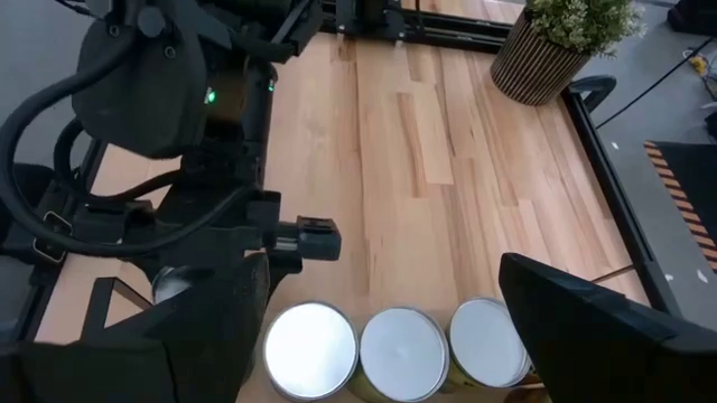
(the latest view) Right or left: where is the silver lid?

right

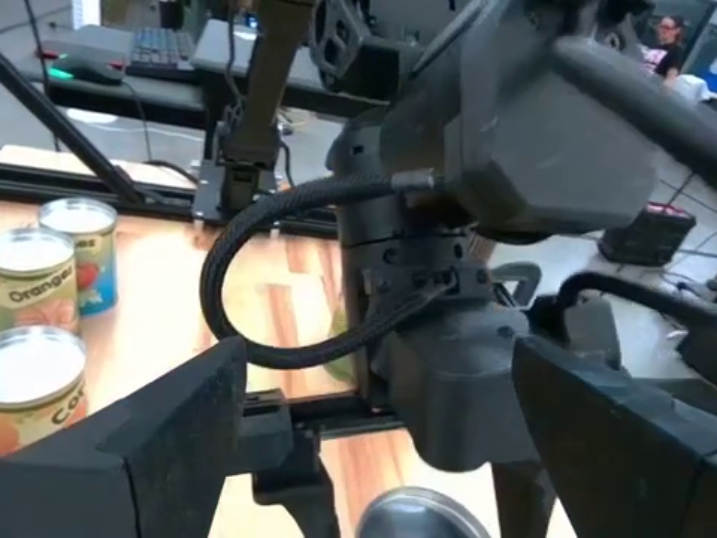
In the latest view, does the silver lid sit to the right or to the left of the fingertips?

left

